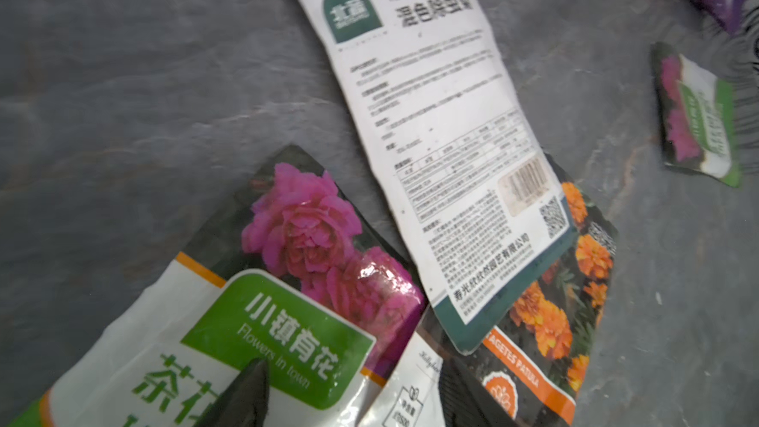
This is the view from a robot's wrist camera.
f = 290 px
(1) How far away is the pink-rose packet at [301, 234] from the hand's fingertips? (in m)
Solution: roughly 0.046 meters
